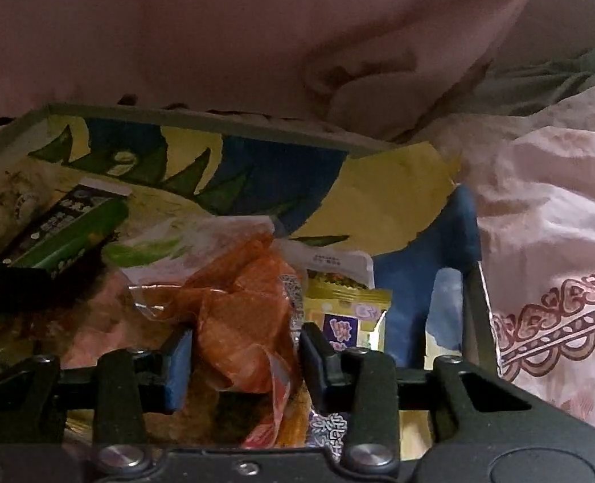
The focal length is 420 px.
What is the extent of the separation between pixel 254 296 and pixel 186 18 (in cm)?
43.8

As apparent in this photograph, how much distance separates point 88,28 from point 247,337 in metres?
0.505

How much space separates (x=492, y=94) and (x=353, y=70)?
7.54 inches

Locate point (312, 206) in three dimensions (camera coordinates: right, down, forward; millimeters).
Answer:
(10, -24, 297)

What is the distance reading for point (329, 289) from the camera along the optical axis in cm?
20.5

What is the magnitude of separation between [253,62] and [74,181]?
288 mm

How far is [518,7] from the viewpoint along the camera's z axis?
30.9 cm

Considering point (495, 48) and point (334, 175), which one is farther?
point (495, 48)

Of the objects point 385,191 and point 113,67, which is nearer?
point 385,191

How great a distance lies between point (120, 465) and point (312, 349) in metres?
0.071

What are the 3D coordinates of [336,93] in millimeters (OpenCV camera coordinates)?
(51, -180, 496)

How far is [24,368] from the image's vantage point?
0.077 metres

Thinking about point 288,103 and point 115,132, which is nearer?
point 115,132

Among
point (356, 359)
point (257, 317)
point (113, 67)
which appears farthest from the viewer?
point (113, 67)

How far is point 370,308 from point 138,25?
1.531 feet

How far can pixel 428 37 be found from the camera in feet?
1.218

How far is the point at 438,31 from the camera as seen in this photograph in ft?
1.200

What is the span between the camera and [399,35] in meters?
0.386

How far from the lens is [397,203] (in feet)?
0.945

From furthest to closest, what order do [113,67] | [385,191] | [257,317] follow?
[113,67]
[385,191]
[257,317]

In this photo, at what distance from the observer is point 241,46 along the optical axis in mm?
469

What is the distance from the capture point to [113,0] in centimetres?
43.7

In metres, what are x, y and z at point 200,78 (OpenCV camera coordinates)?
(-0.121, -0.208, 0.504)
